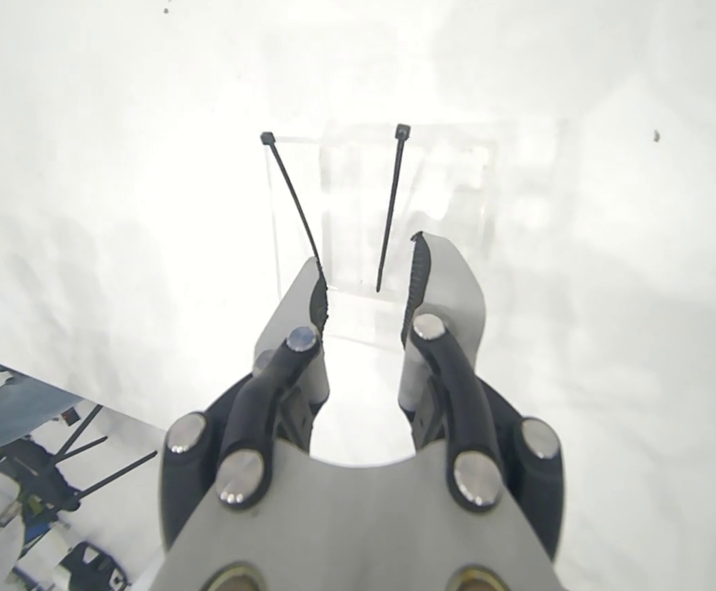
Q1. what depth is pixel (170,138) at
A1. 7.6 inches.

Q2. Along the viewing direction, how far away is pixel (167,122)?
A2. 7.4 inches.

Q3. how far away is pixel (326,420) from the camera in this shot
A3. 9.8 inches.

Q4. camera distance: pixel (314,32) less than pixel (630,468)? Reply YES or NO.
A4. YES.

Q5. How much distance separates the camera from pixel (631,169)?
A5. 4.6 inches.

Q6. What distance separates pixel (197,45) from the camera?
A6. 6.2 inches.

